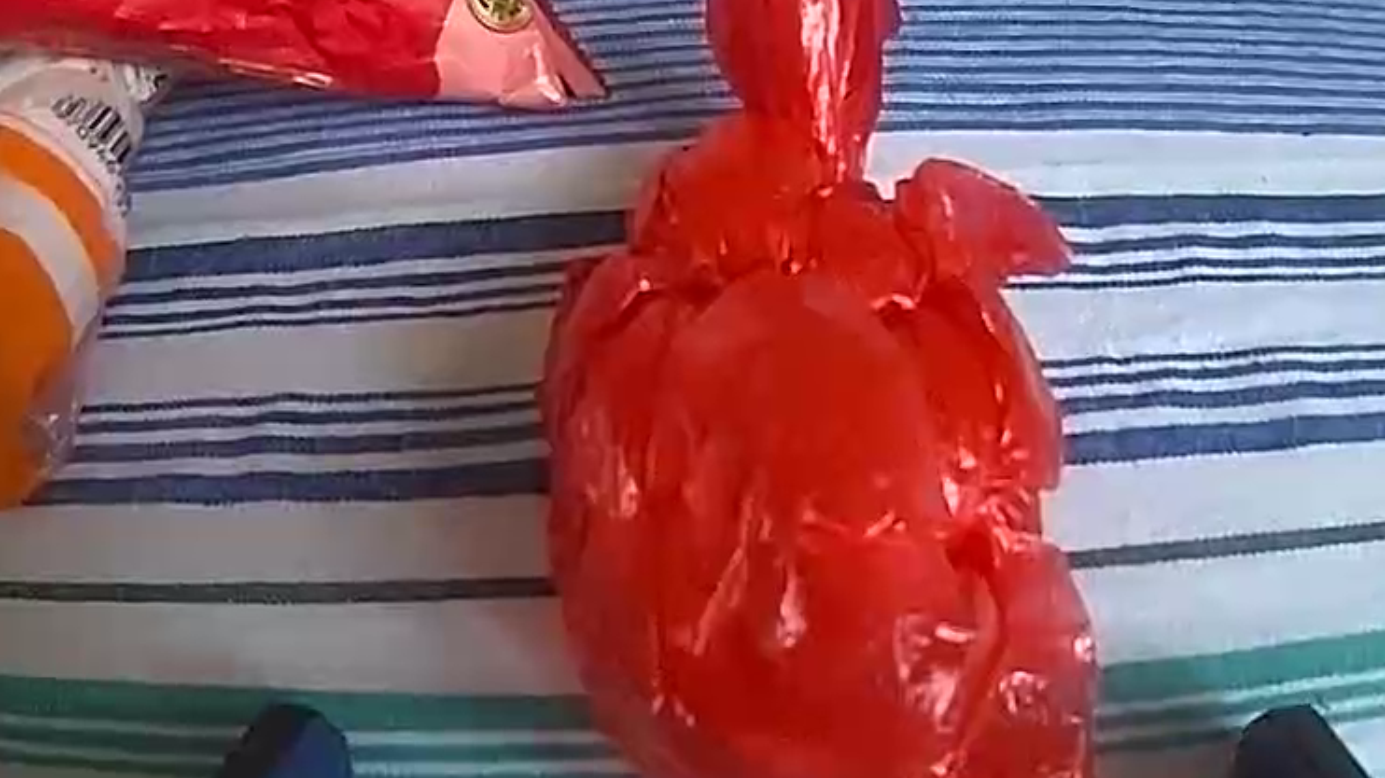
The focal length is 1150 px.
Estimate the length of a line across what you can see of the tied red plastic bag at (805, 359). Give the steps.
True span ~ 4.4 cm
Edge pixels: (540, 386), (1027, 338)
Span in pixels = sqrt((1027 - 540)**2 + (386 - 338)**2) = 489 px
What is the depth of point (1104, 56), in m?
0.176
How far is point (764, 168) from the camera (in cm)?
11.2
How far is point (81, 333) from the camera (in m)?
0.125
